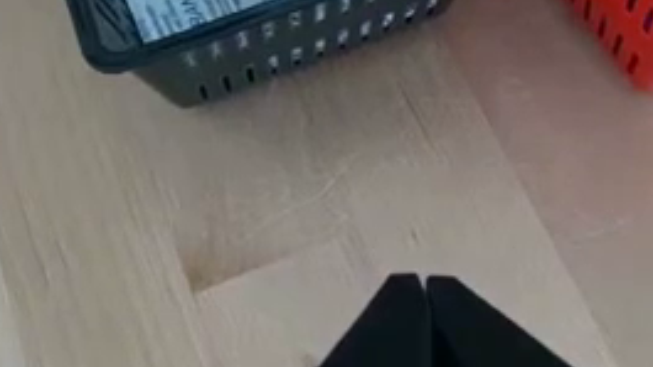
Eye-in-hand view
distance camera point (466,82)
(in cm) Its depth is about 23.3 centimetres.
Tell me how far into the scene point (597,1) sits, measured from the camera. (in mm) Point (597,1) sits about 215 millimetres away.
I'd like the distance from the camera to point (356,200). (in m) I'd estimate 0.222 metres.
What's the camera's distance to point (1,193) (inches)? 9.0 inches, roughly.
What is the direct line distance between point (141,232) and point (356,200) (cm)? Just about 6.0 centimetres.
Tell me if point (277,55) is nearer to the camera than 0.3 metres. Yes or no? Yes.
